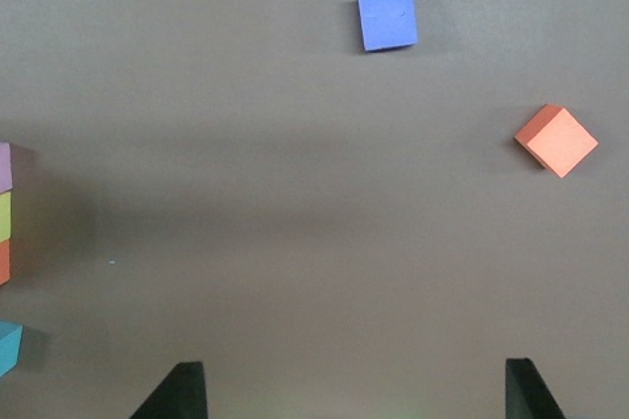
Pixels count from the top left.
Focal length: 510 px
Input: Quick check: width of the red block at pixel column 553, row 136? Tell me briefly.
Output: 75 millimeters
